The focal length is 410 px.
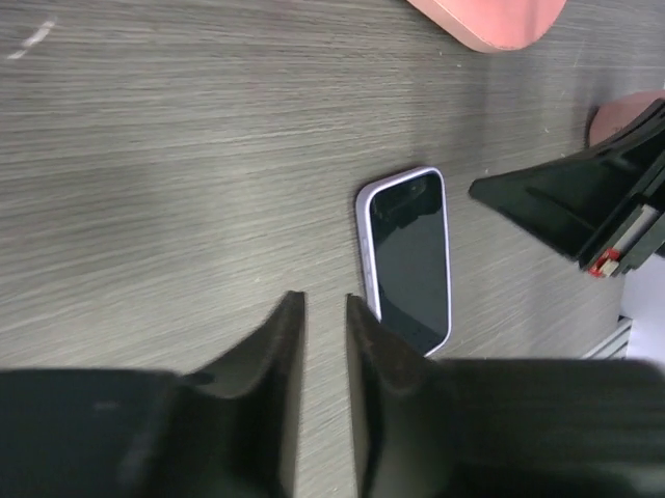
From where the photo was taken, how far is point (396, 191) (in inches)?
10.58

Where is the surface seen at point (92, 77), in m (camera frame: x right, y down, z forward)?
(-0.100, -0.073, 0.168)

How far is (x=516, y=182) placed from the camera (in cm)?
26.4

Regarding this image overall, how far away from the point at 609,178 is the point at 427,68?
13.4cm

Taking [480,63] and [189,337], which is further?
[480,63]

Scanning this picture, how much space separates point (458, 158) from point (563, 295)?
0.28m

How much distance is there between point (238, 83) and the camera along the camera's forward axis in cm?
20.4

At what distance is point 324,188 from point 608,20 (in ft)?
1.22

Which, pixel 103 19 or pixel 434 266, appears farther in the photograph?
pixel 434 266

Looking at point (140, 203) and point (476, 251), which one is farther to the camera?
point (476, 251)

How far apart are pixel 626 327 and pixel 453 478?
0.80 metres

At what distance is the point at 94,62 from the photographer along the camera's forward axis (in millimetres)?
167

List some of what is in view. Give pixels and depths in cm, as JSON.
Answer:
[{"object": "lilac-cased phone", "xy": [408, 259], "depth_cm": 29.1}]

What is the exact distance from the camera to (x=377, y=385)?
0.217ft

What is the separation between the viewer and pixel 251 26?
20.2cm

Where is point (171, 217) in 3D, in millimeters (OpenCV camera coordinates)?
(-80, -17, 200)

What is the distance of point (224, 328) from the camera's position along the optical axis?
0.760ft

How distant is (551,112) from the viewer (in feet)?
1.25
